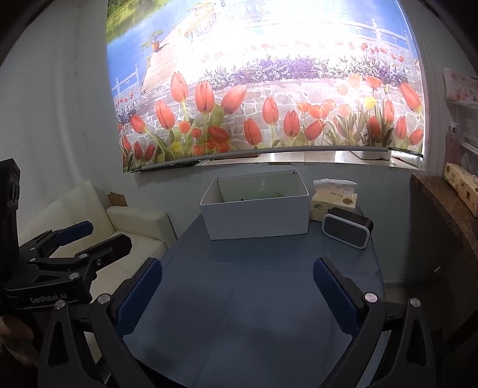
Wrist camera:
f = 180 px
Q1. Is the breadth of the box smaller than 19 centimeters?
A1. no

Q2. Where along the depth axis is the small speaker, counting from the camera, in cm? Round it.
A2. Depth: 40 centimeters.

